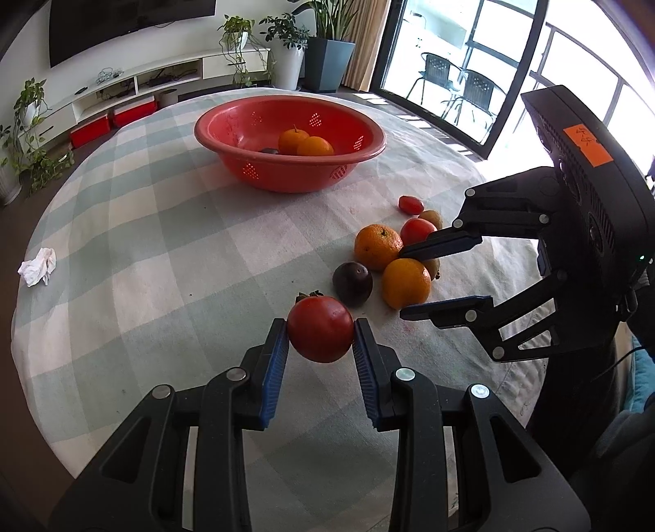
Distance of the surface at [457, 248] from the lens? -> 157 mm
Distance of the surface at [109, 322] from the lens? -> 129 mm
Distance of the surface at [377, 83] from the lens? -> 2173 mm
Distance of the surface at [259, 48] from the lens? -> 1365 mm
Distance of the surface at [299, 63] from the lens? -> 1611 mm
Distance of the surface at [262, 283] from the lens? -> 174 mm
